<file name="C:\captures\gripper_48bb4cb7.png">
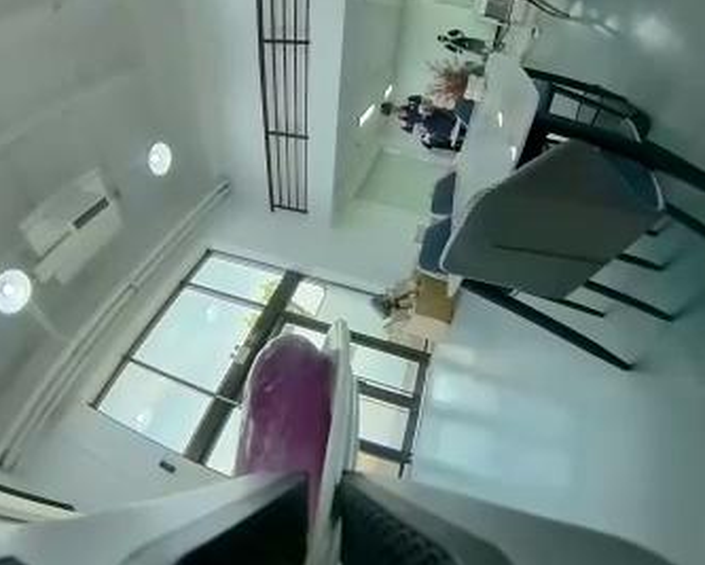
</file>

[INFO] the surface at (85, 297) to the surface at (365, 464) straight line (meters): 4.9
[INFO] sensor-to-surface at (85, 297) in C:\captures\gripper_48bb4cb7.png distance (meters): 4.1
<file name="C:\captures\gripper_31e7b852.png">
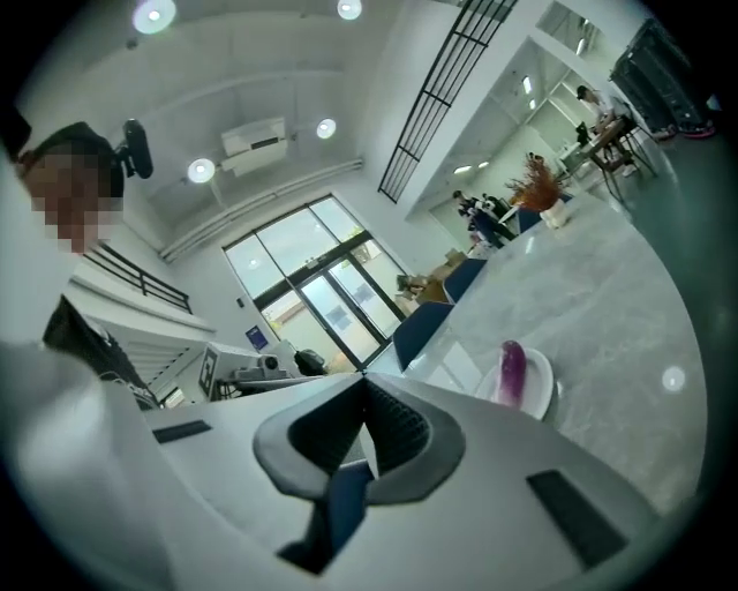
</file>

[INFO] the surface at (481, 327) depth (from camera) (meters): 0.4
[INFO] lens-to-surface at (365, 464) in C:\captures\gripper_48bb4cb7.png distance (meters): 3.6
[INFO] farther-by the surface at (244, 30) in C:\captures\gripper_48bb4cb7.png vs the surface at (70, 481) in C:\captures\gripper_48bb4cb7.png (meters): 1.4
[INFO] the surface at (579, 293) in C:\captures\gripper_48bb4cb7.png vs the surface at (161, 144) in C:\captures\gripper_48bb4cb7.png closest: surface at (579, 293) in C:\captures\gripper_48bb4cb7.png
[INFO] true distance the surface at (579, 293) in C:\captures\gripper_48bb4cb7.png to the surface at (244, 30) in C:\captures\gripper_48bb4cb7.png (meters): 5.4
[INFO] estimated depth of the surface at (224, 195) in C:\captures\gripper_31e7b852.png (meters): 3.2
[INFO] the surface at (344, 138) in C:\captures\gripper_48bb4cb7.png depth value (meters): 5.4
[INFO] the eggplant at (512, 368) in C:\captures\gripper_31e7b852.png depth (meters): 0.2
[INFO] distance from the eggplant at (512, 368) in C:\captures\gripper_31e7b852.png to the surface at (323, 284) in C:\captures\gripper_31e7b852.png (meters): 4.1
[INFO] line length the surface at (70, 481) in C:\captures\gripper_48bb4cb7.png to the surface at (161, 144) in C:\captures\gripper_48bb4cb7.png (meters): 5.0
